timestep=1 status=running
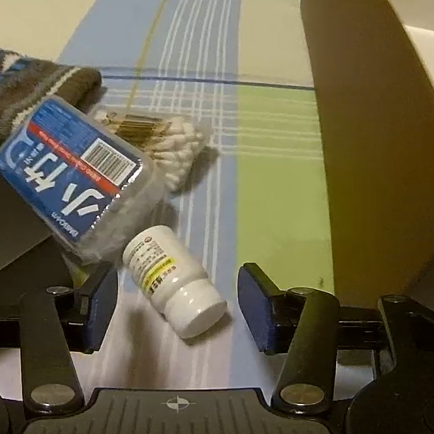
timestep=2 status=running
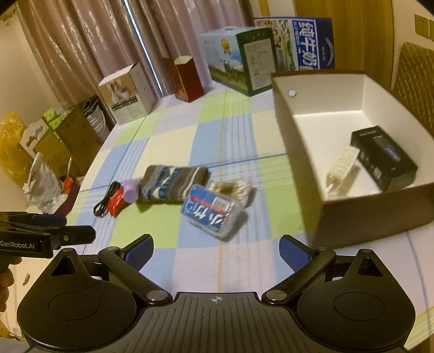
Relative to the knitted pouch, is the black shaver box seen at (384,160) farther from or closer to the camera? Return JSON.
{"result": "closer"}
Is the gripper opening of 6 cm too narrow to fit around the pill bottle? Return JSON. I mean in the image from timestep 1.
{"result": false}
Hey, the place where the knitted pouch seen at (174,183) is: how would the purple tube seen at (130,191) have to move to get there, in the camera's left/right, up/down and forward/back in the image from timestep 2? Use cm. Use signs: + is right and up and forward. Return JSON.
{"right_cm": 7.7, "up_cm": 1.5, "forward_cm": 2.0}
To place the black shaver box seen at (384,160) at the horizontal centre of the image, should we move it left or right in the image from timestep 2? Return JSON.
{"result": "left"}
